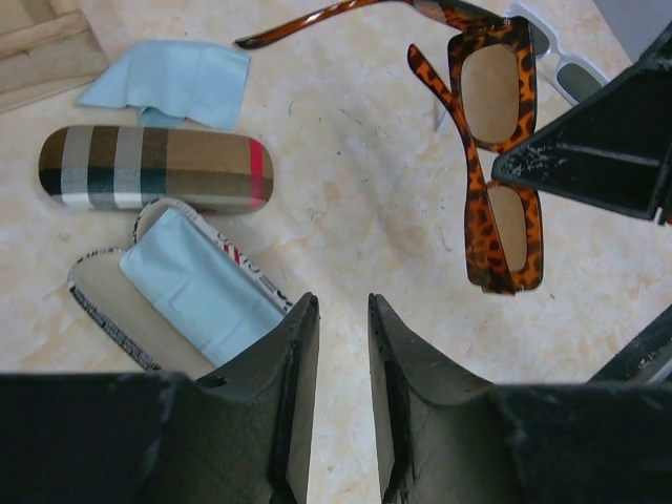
point <362, 452> z distance from camera = 32.4 cm.
point <503, 438> z distance from camera = 3.1 cm.
point <81, 196> z distance from camera = 27.3 cm.
point <332, 185> z distance from camera = 36.0 cm.
